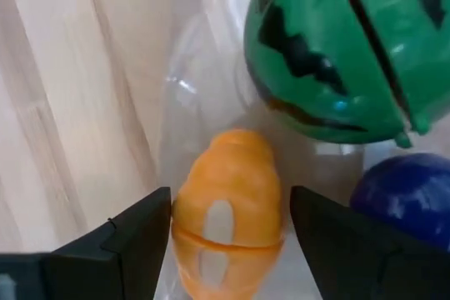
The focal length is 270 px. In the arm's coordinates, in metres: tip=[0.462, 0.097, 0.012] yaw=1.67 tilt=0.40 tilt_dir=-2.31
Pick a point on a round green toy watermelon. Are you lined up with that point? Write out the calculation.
Round green toy watermelon: pixel (357, 62)
Going straight down, the gripper lands at: (230, 196)
Offset right in the image: about 0.034 m
Offset up in the image: about 0.040 m
Image right, in the arm's axes = (cos(yaw), sin(yaw)) = (cos(1.67), sin(1.67)) = (-0.099, 0.995)
Image up, in the arm's axes = (-sin(yaw), cos(yaw)) = (-0.995, -0.099)
Move = offset right * image right + offset up * image up = 0.034 * (-0.099, 0.995) + 0.040 * (-0.995, -0.099) = (-0.043, 0.030) m
Target = tip + move = (0.462, 0.097) + (-0.043, 0.030) = (0.419, 0.127) m
Length of the move = sqrt((-0.043)^2 + 0.030^2) = 0.052 m
Lined up (within 0.02 m)? 0.052 >= 0.02, so no
